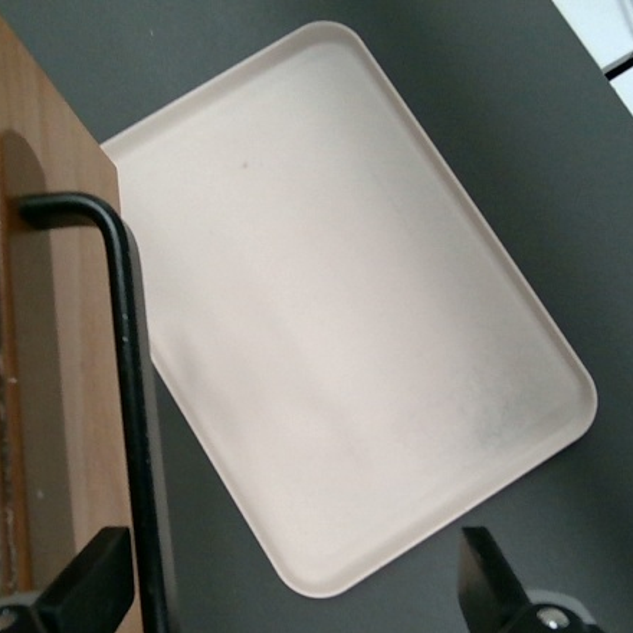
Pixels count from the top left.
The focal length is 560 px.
measured depth of the tray (cm): 41
length of the tray (cm): 38
the tray est. width (cm): 27
